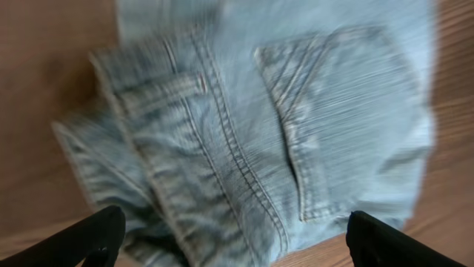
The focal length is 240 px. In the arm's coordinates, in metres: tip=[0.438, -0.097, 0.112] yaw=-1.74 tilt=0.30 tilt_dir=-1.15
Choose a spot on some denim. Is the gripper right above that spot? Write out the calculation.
Denim: pixel (254, 130)
Where the gripper would land: (201, 133)
Offset right in the image ≈ 0.033 m
Offset up in the image ≈ 0.013 m
Image right, in the arm's axes = (cos(yaw), sin(yaw)) = (cos(-1.74), sin(-1.74)) = (-0.168, -0.986)
Image up, in the arm's axes = (-sin(yaw), cos(yaw)) = (0.986, -0.168)
Move = offset right * image right + offset up * image up = 0.033 * (-0.168, -0.986) + 0.013 * (0.986, -0.168) = (0.007, -0.035) m
Goal = tip + move = (0.438, -0.097) + (0.007, -0.035) = (0.445, -0.132) m
Distance to move = sqrt(0.007^2 + (-0.035)^2) = 0.036 m
Lined up (within 0.02 m)? 0.036 >= 0.02, so no
